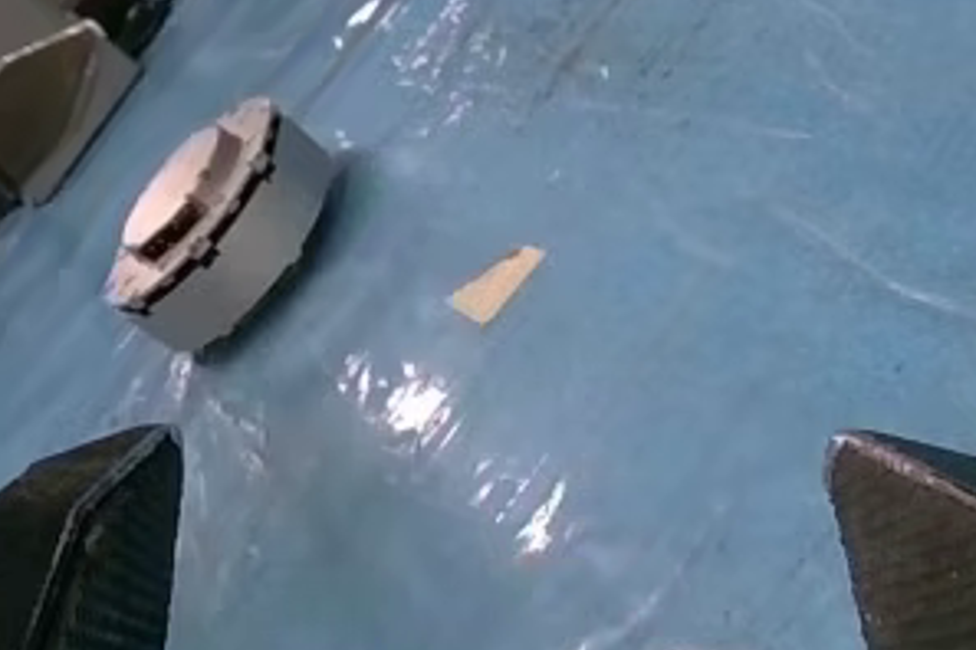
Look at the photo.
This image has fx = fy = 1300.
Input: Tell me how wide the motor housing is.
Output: 87 mm.
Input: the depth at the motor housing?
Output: 426 mm.
